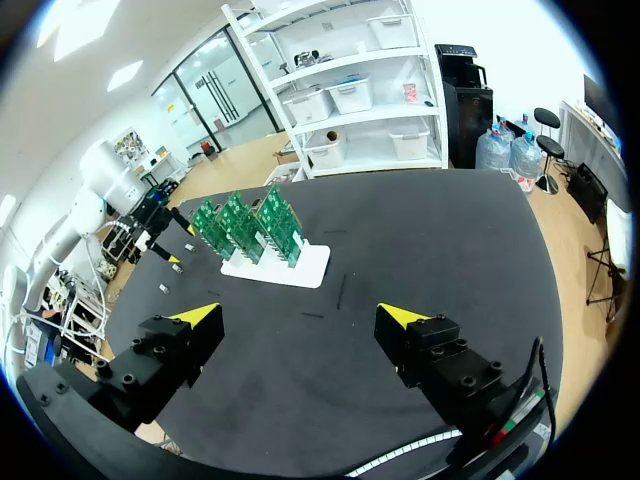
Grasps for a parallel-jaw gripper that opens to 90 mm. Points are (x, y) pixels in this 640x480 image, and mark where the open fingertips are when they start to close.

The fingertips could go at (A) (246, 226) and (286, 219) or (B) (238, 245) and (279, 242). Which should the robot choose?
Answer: A

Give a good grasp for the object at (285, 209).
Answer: [[248, 231], [295, 192]]

